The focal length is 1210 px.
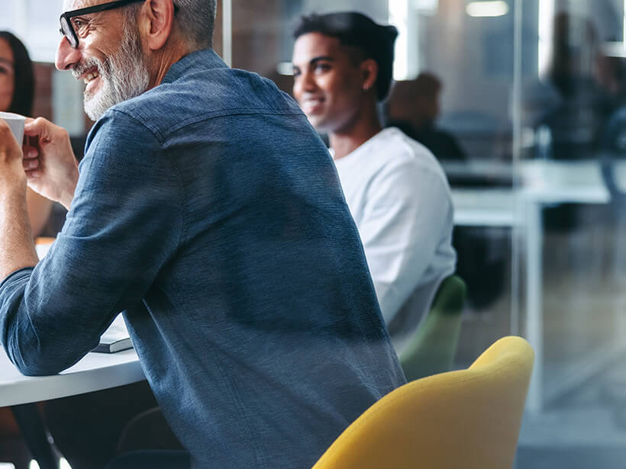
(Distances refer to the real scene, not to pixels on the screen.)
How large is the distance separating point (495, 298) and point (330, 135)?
1.84 meters

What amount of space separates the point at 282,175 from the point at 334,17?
43.7 inches

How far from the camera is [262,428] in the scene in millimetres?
1425

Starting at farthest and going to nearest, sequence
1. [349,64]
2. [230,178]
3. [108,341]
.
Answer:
[349,64] → [108,341] → [230,178]

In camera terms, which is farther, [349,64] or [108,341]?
[349,64]

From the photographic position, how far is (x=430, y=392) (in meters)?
1.31

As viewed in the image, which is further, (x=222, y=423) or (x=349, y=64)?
(x=349, y=64)

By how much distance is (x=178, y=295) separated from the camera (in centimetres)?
140

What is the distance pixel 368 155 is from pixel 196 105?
504mm

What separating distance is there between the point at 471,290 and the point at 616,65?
5.35 feet

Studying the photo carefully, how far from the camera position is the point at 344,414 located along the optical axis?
1403 mm

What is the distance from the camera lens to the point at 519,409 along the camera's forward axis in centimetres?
145

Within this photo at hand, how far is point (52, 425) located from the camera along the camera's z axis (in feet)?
5.61

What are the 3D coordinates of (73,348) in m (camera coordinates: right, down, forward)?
(-0.27, 0.13, 1.43)

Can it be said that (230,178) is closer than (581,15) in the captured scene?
Yes

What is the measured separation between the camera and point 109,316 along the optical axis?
4.58 ft

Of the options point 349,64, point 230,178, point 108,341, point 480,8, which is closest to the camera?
point 230,178

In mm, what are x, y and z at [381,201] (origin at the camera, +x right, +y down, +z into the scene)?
(101, -48, 1786)

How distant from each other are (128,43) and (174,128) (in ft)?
0.61

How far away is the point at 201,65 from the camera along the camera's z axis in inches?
57.4

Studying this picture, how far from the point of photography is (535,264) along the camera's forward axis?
3909 mm

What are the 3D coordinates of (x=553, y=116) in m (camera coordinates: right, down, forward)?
(0.78, -0.38, 3.87)

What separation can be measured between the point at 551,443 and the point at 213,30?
101 inches
